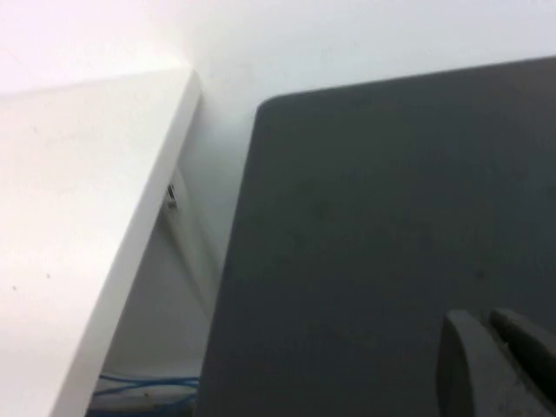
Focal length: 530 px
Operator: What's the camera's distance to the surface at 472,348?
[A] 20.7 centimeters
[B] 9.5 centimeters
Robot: [B]
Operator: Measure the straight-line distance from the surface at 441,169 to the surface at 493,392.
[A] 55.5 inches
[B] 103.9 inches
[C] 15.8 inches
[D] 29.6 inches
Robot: [C]
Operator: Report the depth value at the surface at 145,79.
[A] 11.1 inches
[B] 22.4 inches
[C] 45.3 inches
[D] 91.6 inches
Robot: [B]
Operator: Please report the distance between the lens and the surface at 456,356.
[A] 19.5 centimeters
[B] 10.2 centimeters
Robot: [B]
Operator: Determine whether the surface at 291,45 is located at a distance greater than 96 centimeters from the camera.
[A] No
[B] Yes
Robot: [A]
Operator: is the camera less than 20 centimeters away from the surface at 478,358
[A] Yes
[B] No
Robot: [A]
